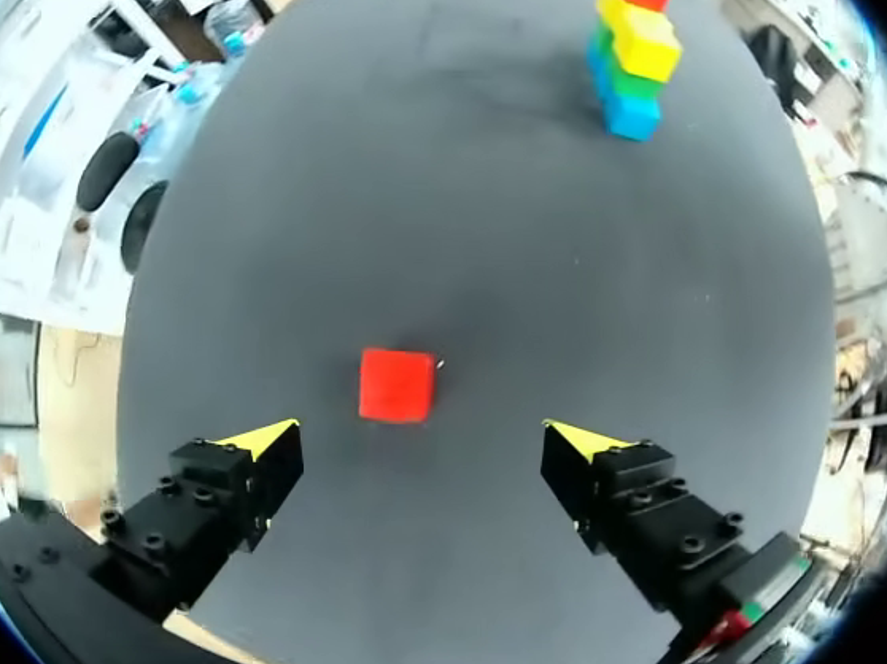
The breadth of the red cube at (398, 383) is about 3.4 cm.
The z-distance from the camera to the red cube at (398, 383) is 14.8 cm.
